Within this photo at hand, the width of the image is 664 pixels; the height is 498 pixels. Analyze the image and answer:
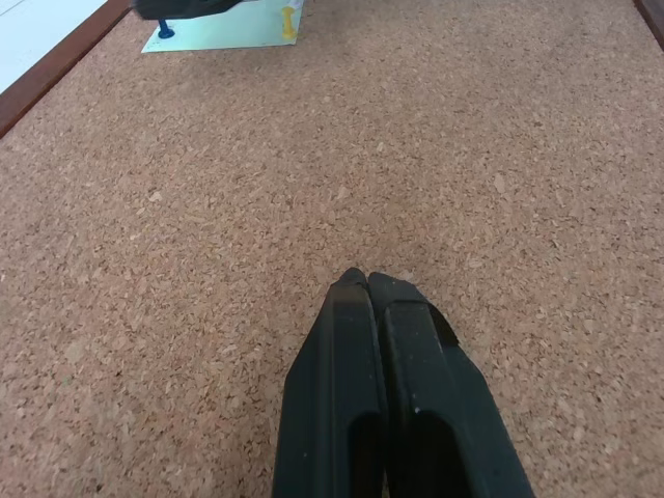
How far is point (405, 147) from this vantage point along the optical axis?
0.461 feet

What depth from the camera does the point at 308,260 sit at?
0.114m

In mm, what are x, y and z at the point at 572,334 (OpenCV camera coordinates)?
(57, 20, 97)

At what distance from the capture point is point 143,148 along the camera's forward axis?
0.493ft

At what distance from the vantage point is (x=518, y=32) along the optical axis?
0.183m

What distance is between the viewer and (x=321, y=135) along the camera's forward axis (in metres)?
0.147

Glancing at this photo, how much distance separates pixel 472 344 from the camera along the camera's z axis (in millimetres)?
97

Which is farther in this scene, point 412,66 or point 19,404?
point 412,66

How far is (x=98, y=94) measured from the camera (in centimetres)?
17.5

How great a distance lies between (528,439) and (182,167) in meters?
0.129

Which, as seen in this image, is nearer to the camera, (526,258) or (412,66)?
(526,258)

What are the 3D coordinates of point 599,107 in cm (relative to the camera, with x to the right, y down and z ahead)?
(9.7, -5.3, 14.8)

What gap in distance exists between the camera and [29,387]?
0.098 m

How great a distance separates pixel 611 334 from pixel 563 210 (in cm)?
4.0

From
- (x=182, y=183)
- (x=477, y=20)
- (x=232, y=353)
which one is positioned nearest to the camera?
(x=232, y=353)

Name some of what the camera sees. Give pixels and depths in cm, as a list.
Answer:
- yellow pushpin [287,23]: 20.1 cm

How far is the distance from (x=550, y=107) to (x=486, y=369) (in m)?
0.108

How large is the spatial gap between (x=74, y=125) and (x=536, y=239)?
0.175 metres
